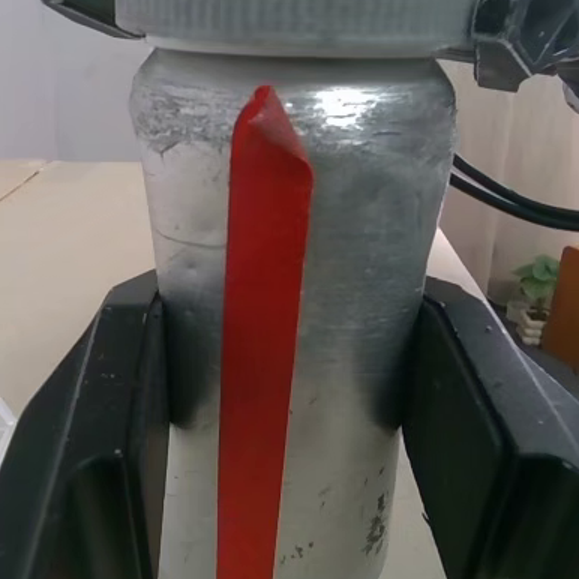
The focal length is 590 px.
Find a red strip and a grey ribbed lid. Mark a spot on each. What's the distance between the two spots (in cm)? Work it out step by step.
Red strip: pixel (272, 177), depth ≈ 6.4 cm
Grey ribbed lid: pixel (291, 5), depth ≈ 6.0 cm
Gap across the image ≈ 1.7 cm
Depth gap = 6.4 - 6.0 = 0.4 cm
Total distance = sqrt(gap across the image^2 + depth gap^2) = sqrt(1.7^2 + 0.4^2) = 1.7 cm
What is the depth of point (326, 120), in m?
0.06
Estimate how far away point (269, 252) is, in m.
0.07
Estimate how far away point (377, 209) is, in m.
0.07
